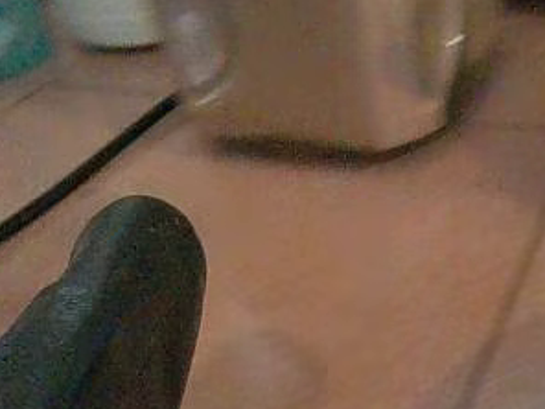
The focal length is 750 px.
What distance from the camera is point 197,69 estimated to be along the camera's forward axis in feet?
0.949

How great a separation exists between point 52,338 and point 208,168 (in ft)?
0.794

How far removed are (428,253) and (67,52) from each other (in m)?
0.299

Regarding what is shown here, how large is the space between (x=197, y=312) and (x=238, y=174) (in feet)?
0.669

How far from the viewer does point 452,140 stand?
283mm

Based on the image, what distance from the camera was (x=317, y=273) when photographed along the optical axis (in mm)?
242

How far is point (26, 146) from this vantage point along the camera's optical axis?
372 millimetres

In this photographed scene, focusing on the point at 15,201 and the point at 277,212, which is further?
the point at 15,201

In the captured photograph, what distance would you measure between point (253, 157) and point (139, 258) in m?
0.226

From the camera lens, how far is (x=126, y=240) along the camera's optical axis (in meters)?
0.090

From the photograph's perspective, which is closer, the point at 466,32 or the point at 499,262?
the point at 499,262

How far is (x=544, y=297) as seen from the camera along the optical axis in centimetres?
20.6

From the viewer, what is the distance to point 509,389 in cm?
18.3

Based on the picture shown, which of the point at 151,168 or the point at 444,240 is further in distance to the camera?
the point at 151,168

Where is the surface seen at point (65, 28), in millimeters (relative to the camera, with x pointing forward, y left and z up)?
(461, 119, 102)

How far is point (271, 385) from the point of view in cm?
20.7

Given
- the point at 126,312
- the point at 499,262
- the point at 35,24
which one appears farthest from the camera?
the point at 35,24

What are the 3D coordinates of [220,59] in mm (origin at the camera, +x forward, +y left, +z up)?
(281, 18, 53)

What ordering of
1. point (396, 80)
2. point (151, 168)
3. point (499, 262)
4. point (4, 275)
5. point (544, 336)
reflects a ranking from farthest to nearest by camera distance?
1. point (151, 168)
2. point (4, 275)
3. point (396, 80)
4. point (499, 262)
5. point (544, 336)

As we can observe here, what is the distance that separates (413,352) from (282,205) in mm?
93

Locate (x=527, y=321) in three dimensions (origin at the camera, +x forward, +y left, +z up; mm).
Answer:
(200, -72, -33)

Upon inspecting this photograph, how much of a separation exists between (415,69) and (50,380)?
204mm

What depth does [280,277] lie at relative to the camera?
24.5 cm
